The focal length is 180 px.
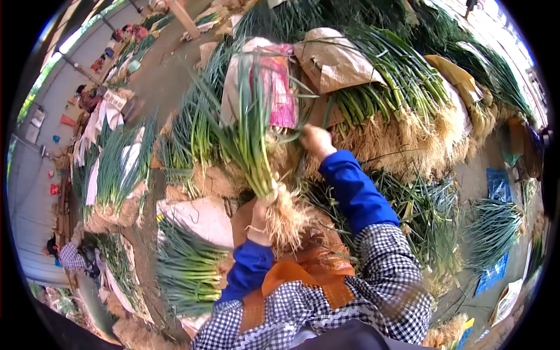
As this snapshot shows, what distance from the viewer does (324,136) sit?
513 mm

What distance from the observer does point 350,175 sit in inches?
16.63

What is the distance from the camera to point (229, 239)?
0.937 m

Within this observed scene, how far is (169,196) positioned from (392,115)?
1.244 meters

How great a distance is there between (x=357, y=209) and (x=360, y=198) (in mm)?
25

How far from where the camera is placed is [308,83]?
648 mm

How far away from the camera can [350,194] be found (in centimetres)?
42.2

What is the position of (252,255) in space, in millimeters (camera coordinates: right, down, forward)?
(-72, 184, 394)

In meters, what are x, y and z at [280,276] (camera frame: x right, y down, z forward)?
(-0.004, 0.226, 0.363)

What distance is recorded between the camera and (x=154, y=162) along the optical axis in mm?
1294

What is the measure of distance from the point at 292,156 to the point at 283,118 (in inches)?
5.30

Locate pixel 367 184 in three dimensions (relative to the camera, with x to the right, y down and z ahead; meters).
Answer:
(0.203, 0.016, 0.392)

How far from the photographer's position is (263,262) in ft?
1.266

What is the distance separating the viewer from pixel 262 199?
0.403 meters

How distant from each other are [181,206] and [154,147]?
29.45 inches

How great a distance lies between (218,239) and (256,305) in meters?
0.785

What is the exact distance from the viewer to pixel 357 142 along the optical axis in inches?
20.81
